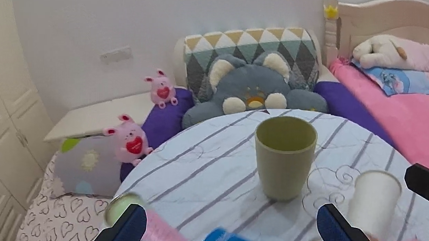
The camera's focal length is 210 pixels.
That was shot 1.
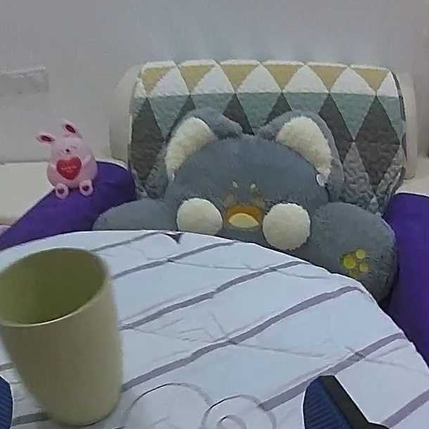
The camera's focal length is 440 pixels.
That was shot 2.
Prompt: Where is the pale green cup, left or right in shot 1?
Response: right

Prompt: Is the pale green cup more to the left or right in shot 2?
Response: left

